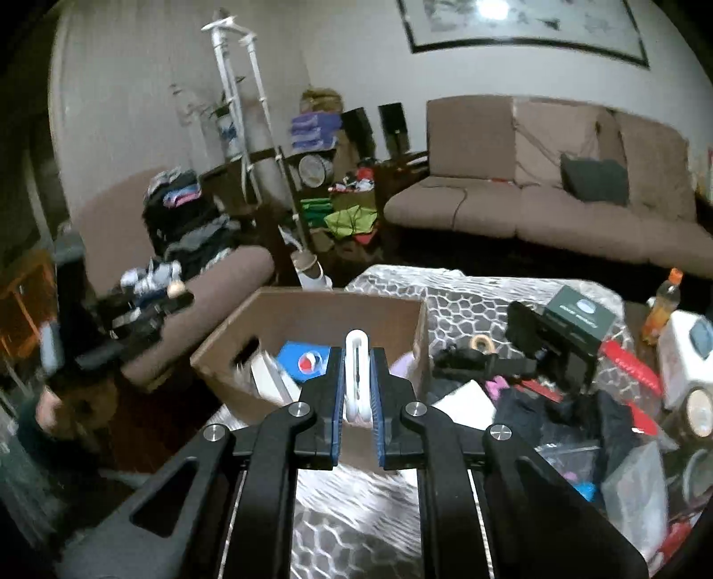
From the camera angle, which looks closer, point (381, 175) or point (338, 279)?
point (381, 175)

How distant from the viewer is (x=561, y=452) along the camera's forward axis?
0.645 ft

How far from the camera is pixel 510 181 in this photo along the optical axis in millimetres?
1241

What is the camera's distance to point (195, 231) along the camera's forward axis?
3.004 feet

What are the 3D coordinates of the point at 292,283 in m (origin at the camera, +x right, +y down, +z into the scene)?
(-0.260, -0.017, 1.138)

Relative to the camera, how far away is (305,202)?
1823 mm

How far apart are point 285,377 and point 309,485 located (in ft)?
0.597

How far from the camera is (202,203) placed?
37.83 inches

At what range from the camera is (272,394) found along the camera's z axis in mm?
338

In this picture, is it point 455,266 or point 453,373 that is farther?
point 455,266

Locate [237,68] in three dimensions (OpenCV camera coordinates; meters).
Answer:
(-0.750, -1.405, 1.229)

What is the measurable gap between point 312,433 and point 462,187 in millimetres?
1404

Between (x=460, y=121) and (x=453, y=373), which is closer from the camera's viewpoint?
(x=453, y=373)

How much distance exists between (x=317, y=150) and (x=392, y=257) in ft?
3.005

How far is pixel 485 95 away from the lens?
1.162 metres

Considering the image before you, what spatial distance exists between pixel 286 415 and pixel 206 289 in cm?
89.6

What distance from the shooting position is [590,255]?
754mm

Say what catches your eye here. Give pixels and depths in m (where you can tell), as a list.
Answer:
- black case (553, 348): 0.310 m
- dark green box (579, 307): 0.317 m
- orange bottle (664, 303)
- grey patterned cloth (446, 285): 0.586 m
